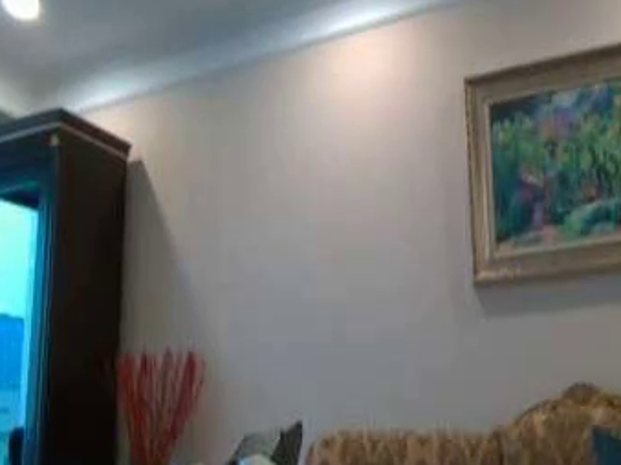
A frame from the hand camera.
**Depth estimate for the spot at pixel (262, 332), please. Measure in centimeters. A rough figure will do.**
Estimated at 271 cm.

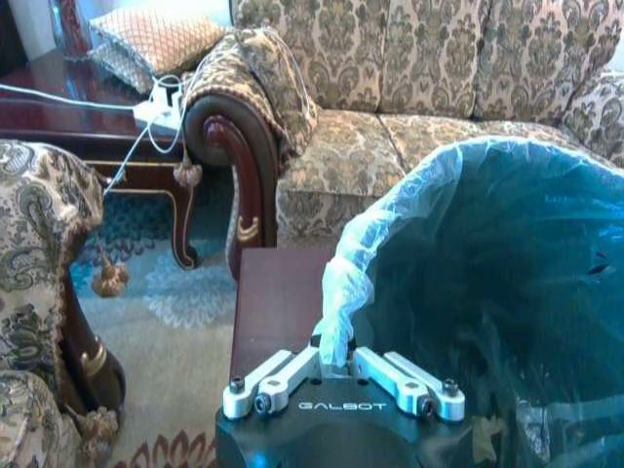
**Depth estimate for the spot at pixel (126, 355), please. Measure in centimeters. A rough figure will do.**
Estimated at 111 cm.

